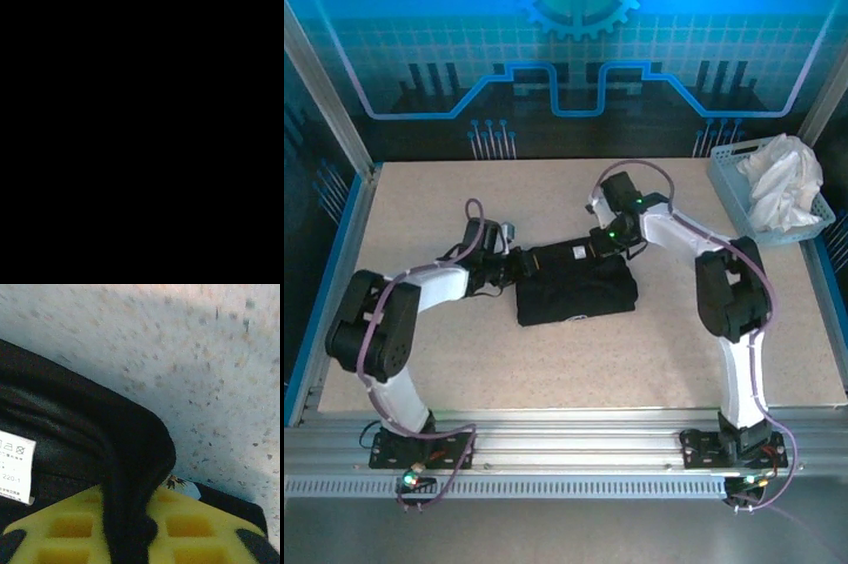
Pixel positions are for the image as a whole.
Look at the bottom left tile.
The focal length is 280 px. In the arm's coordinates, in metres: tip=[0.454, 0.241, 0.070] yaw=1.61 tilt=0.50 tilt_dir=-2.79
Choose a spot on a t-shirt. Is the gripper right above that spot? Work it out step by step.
T-shirt: at (3, 407)
Going straight down, the gripper lands at: (145, 464)
Offset right in the image ≈ -0.068 m
Offset up in the image ≈ 0.030 m
Image right, in the arm's axes = (cos(yaw), sin(yaw)) = (cos(1.61), sin(1.61)) = (-0.039, 0.999)
Image up, in the arm's axes = (-sin(yaw), cos(yaw)) = (-0.999, -0.039)
Move = offset right * image right + offset up * image up = -0.068 * (-0.039, 0.999) + 0.030 * (-0.999, -0.039) = (-0.027, -0.069) m
Target = tip + move = (0.454, 0.241) + (-0.027, -0.069) = (0.427, 0.172) m
Length of the move = sqrt((-0.027)^2 + (-0.069)^2) = 0.074 m
Lined up (within 0.02 m)? 0.074 >= 0.02, so no
